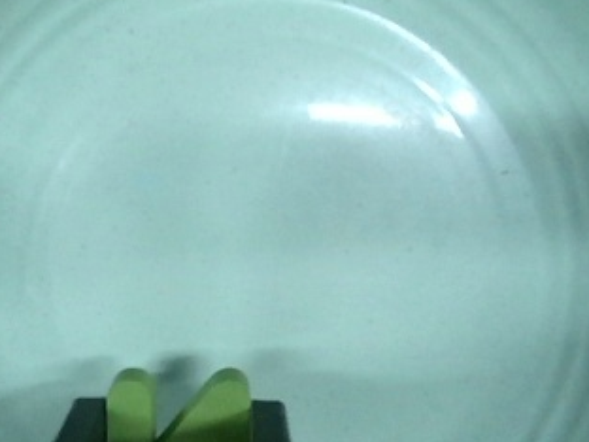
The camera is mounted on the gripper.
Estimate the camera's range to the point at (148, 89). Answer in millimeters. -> Approximately 163 millimeters.
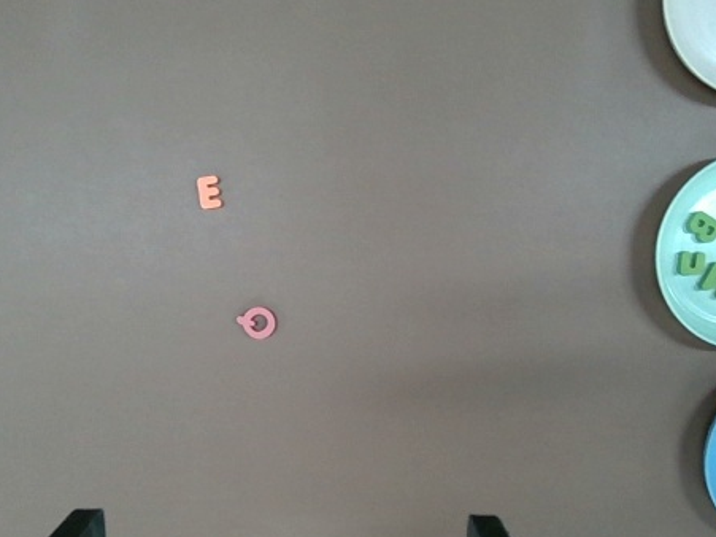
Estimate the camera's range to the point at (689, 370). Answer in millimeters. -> Approximately 656 millimeters.
